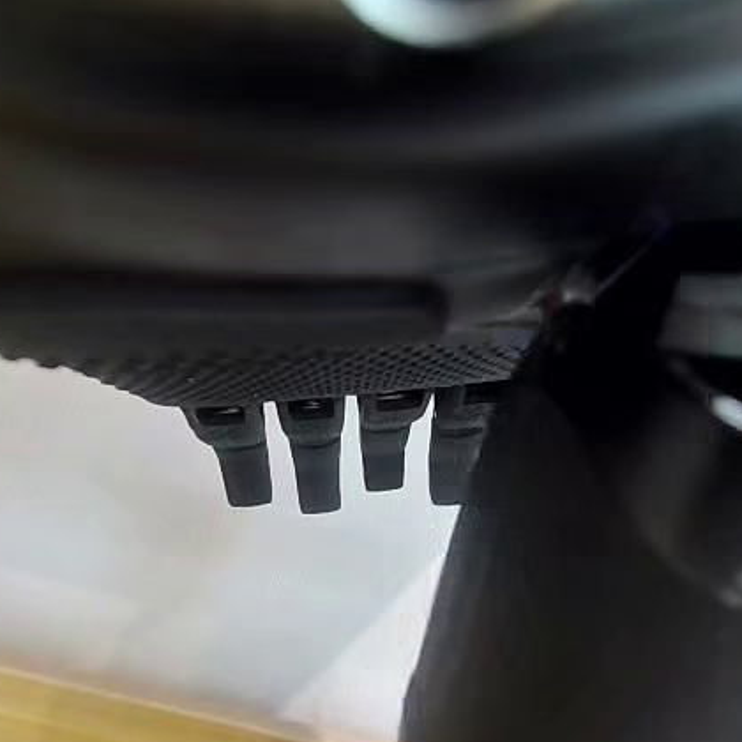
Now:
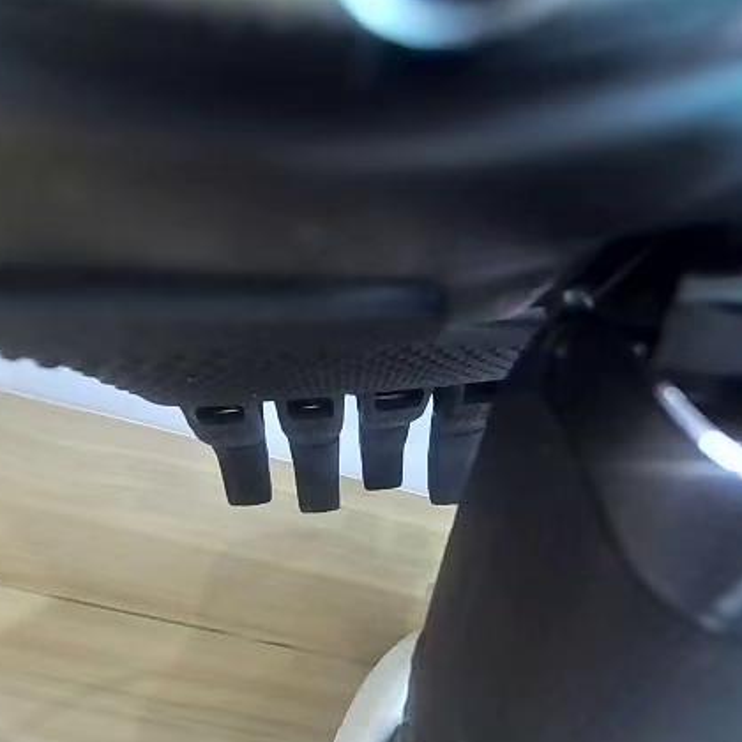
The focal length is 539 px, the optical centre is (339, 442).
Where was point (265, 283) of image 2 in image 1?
on the gripper
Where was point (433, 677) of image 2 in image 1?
on the gripper
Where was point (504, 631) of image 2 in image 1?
on the gripper
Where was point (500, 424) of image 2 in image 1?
on the gripper
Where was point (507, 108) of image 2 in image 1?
on the gripper
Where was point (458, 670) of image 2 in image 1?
on the gripper
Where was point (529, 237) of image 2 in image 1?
on the gripper
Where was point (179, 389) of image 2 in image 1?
on the gripper
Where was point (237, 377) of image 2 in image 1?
on the gripper
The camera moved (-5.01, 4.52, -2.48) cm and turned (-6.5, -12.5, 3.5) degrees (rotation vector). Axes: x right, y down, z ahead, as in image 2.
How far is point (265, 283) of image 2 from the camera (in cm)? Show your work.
Match in image 1: it moves with the camera, so can't triangulate
Estimated depth ≈ 6.2 cm
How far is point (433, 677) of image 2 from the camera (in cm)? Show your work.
Match in image 1: it moves with the camera, so can't triangulate
Estimated depth ≈ 8.1 cm
